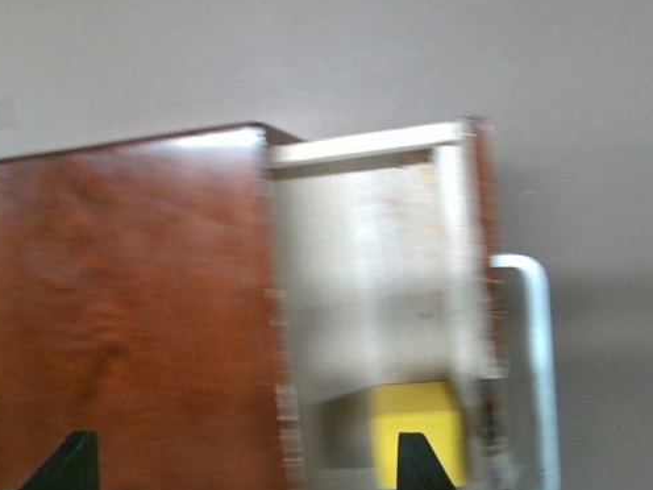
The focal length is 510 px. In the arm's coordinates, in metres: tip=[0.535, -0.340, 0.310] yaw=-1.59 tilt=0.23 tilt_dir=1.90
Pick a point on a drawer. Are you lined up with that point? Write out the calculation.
Drawer: at (382, 260)
Spot straight below the gripper: (321, 305)
Error right in the picture ≈ 0.037 m
Error up in the picture ≈ 0.027 m
Picture right, in the arm's axes = (cos(yaw), sin(yaw)) = (cos(-1.59), sin(-1.59)) = (-0.019, -1.000)
Picture up, in the arm's axes = (-sin(yaw), cos(yaw)) = (1.000, -0.019)
Move = error right × picture right + error up × picture up = 0.037 × (-0.019, -1.000) + 0.027 × (1.000, -0.019) = (0.026, -0.038) m
Target = tip + move = (0.535, -0.340) + (0.026, -0.038) = (0.561, -0.378) m
Distance to move = √(0.026² + (-0.038)²) = 0.046 m
Lined up (within 0.02 m)? 0.046 ≥ 0.02, so no
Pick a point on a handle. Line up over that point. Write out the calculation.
Handle: at (544, 378)
Spot straight below the gripper: (321, 305)
Error right in the picture ≈ 0.176 m
Error up in the picture ≈ -0.100 m
Picture right, in the arm's axes = (cos(yaw), sin(yaw)) = (cos(-1.59), sin(-1.59)) = (-0.019, -1.000)
Picture up, in the arm's axes = (-sin(yaw), cos(yaw)) = (1.000, -0.019)
Move = error right × picture right + error up × picture up = 0.176 × (-0.019, -1.000) + (-0.100) × (1.000, -0.019) = (-0.103, -0.174) m
Target = tip + move = (0.535, -0.340) + (-0.103, -0.174) = (0.432, -0.514) m
Distance to move = √((-0.103)² + (-0.174)²) = 0.202 m
Lined up to begin with (within 0.02 m)? 0.202 ≥ 0.02, so no
